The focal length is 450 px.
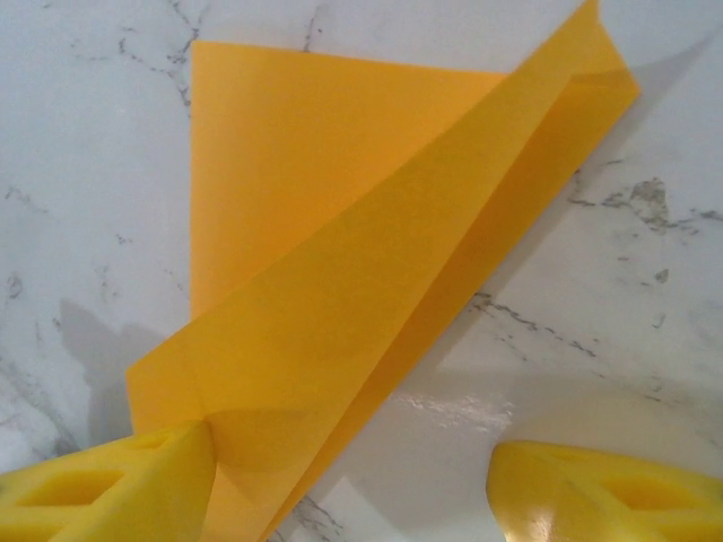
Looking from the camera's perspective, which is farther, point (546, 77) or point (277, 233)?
point (277, 233)

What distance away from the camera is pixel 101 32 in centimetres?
11.0

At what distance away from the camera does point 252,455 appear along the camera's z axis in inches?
3.92

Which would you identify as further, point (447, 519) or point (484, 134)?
point (447, 519)

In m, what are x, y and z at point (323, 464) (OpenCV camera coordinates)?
(-0.009, 0.047, 0.109)

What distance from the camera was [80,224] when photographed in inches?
5.31

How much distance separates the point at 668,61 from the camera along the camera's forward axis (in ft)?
0.201

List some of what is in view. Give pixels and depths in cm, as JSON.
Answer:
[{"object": "paper", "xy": [340, 282], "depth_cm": 8.0}]

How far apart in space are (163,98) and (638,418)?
12.0 cm

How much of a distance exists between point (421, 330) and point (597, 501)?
39 millimetres

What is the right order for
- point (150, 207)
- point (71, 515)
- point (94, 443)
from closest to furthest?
point (71, 515) → point (150, 207) → point (94, 443)

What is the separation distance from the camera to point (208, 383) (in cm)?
9.7

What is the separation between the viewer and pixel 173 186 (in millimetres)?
112

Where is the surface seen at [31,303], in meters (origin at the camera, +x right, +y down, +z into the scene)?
(-0.121, 0.010, 0.162)

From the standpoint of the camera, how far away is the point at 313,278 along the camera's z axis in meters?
0.082

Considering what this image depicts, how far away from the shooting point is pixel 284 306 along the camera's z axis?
0.086 m

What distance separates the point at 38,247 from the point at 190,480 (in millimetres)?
114

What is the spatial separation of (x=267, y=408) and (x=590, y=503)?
6.1 cm
